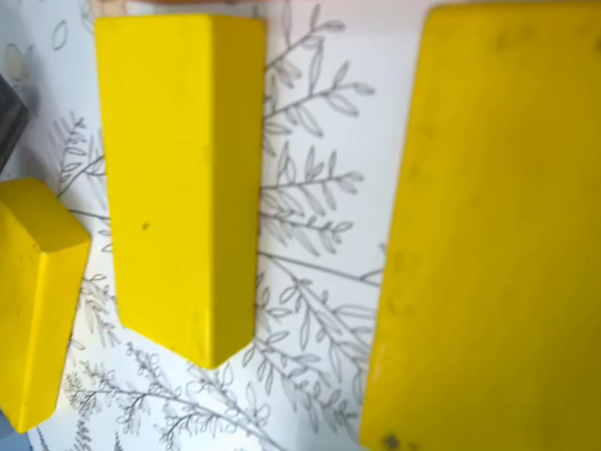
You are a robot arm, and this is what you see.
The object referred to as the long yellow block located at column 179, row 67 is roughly 5.6cm long.
